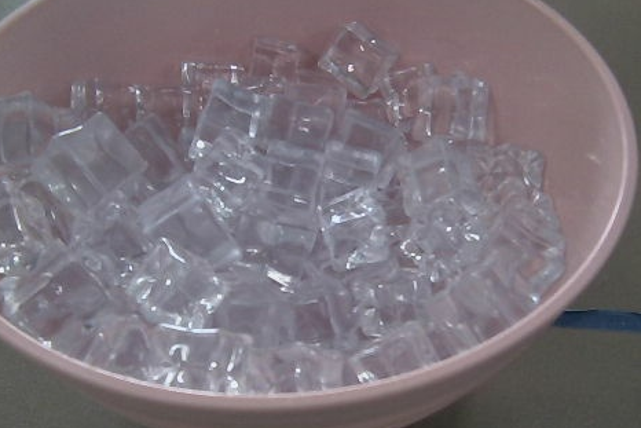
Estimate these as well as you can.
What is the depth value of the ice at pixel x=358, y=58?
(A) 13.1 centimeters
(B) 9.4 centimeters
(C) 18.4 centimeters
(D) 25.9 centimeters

(D) 25.9 centimeters

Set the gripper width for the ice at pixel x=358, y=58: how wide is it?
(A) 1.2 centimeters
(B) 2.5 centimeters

(B) 2.5 centimeters

